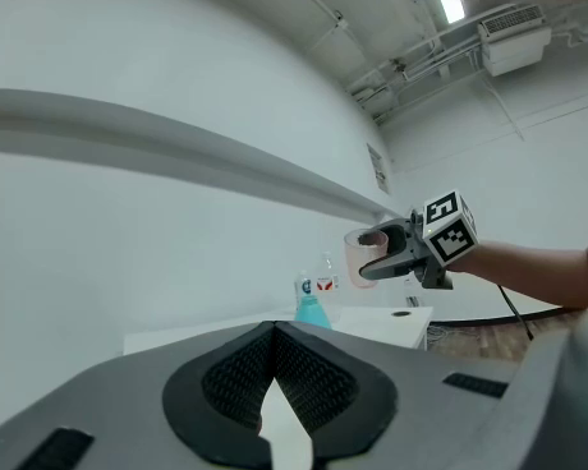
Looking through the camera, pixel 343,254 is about 142.0 centimetres away.
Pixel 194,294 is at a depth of 64.9 centimetres.
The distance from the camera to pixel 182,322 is 59.4 centimetres.
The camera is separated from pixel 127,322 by 46.6 centimetres.
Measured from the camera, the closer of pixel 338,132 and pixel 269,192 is pixel 269,192.
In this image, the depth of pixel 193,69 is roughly 62.5 centimetres.
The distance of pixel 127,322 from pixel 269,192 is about 85.6 centimetres.
